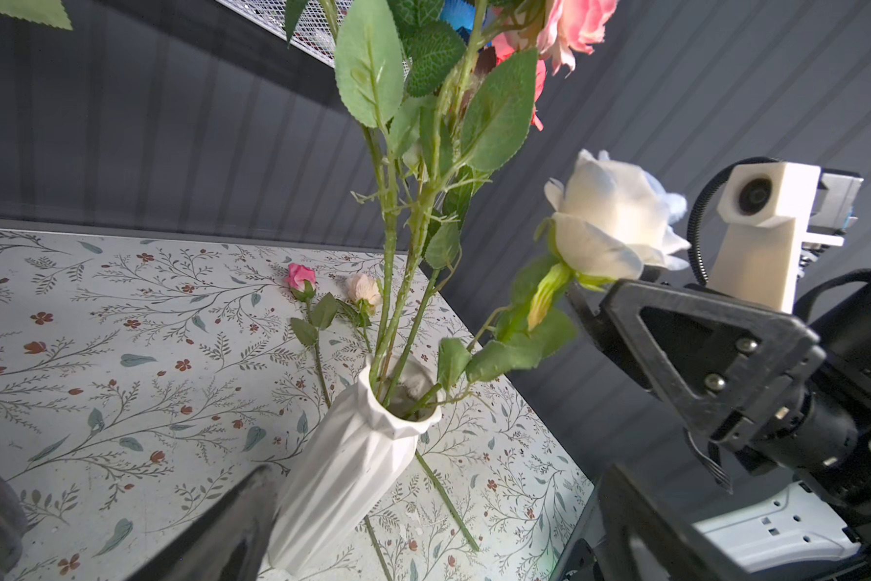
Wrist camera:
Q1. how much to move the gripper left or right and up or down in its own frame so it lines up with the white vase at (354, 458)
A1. left 0.059 m, then down 0.121 m

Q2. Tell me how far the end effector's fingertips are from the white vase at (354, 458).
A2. around 0.171 m

